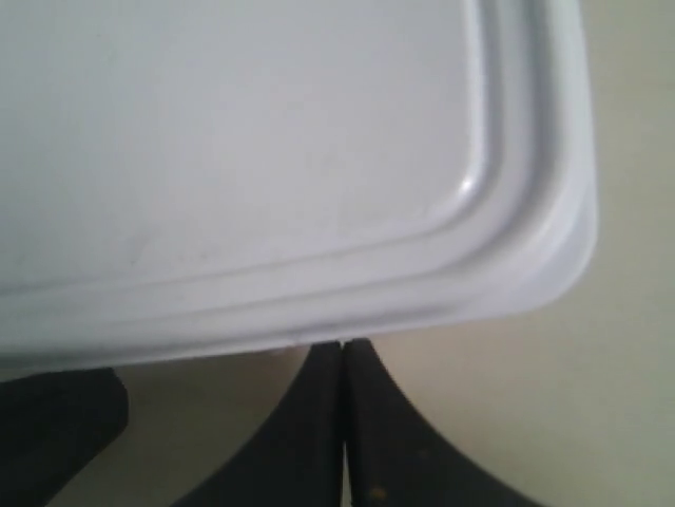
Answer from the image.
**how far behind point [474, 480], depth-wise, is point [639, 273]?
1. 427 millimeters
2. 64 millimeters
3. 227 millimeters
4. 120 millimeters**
2

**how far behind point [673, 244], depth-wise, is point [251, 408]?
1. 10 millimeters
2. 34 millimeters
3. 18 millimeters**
2

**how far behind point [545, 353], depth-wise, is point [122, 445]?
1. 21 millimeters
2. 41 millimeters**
2

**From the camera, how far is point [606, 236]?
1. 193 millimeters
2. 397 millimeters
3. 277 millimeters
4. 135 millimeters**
4

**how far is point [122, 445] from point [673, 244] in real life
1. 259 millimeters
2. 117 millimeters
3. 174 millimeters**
3

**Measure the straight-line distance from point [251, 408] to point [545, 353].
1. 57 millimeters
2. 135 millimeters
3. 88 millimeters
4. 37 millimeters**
3

